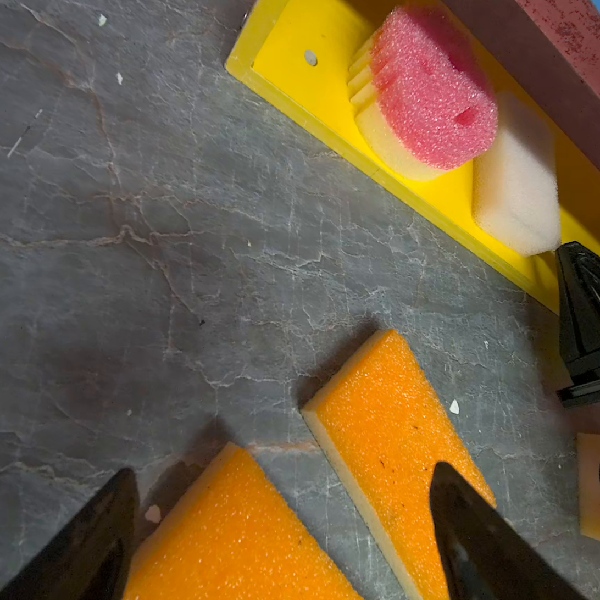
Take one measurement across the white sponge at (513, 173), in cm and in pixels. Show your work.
Real size: about 12.6 cm
Endpoints: (509, 93), (518, 252)
Size in pixels = sqrt((518 - 509)^2 + (252 - 93)^2) = 159 px
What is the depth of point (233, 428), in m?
0.17
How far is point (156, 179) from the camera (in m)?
0.18
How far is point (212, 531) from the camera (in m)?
0.14
